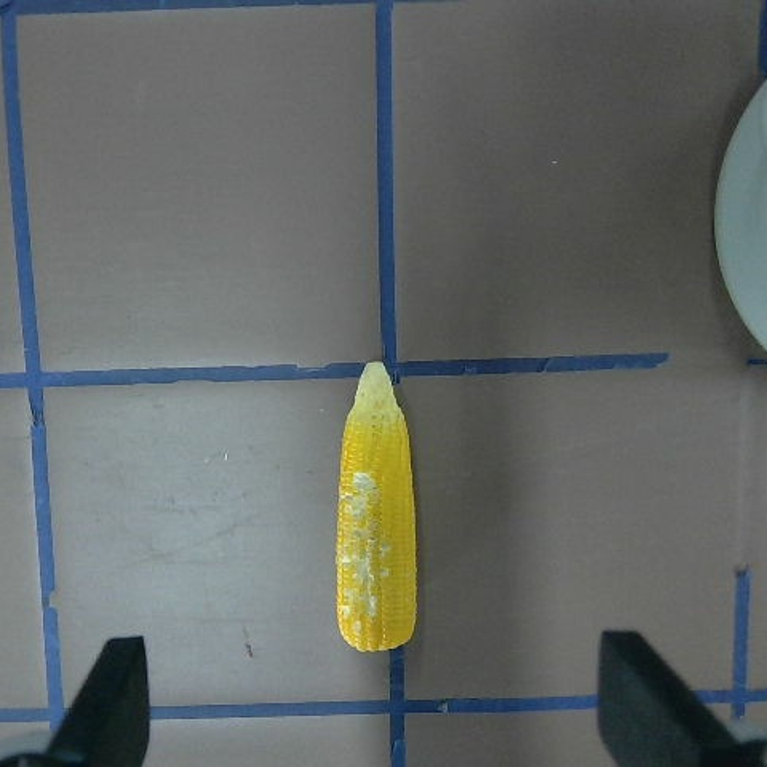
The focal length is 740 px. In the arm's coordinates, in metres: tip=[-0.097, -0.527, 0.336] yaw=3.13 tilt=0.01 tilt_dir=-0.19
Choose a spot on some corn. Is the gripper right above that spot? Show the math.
Corn: pixel (377, 499)
Where the gripper would land: (333, 419)
Gap right in the picture ≈ 0.028 m
Gap up in the picture ≈ -0.049 m
Picture right, in the arm's axes = (cos(yaw), sin(yaw)) = (cos(3.13), sin(3.13)) = (-1.000, 0.012)
Picture up, in the arm's axes = (-sin(yaw), cos(yaw)) = (-0.012, -1.000)
Move = gap right × picture right + gap up × picture up = 0.028 × (-1.000, 0.012) + (-0.049) × (-0.012, -1.000) = (-0.027, 0.049) m
Goal = tip + move = (-0.097, -0.527) + (-0.027, 0.049) = (-0.124, -0.478) m
Distance to move = √((-0.027)² + 0.049²) = 0.056 m
Lined up (within 0.02 m)? 0.056 ≥ 0.02, so no
